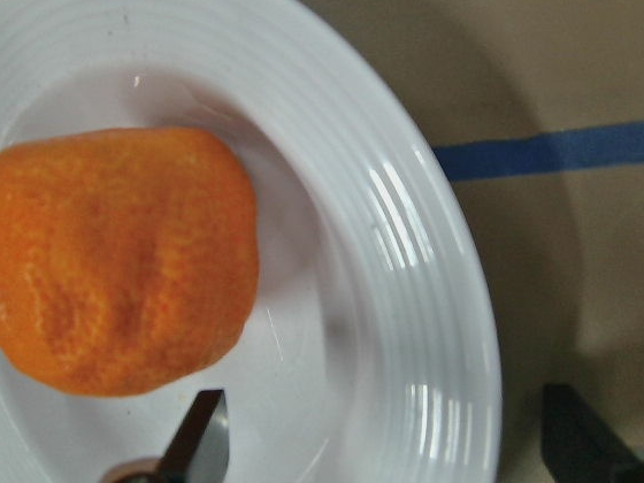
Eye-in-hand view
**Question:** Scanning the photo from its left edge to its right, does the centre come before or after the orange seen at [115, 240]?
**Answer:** After.

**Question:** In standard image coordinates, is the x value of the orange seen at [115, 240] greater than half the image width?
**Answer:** No.

